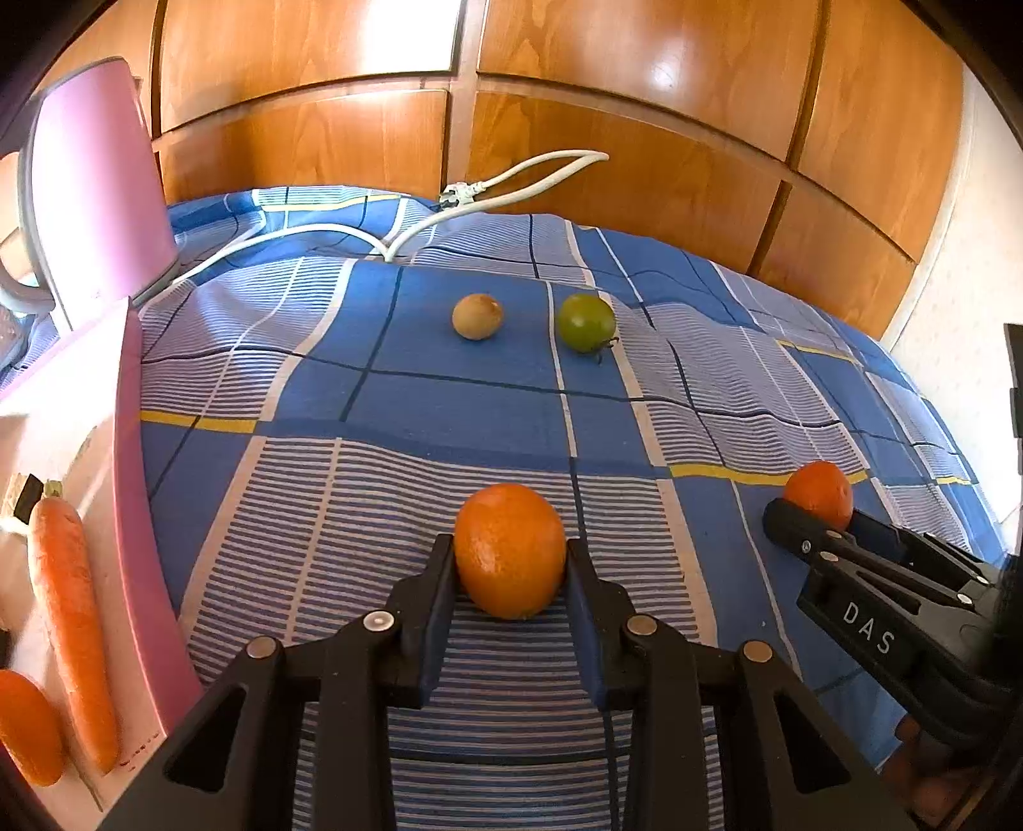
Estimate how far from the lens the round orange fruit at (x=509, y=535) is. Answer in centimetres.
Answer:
10.1 cm
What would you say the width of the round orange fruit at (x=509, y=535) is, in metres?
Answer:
0.031 m
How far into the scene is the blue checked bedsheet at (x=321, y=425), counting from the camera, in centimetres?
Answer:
14.9 cm
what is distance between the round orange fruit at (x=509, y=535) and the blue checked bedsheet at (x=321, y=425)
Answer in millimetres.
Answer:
97 mm
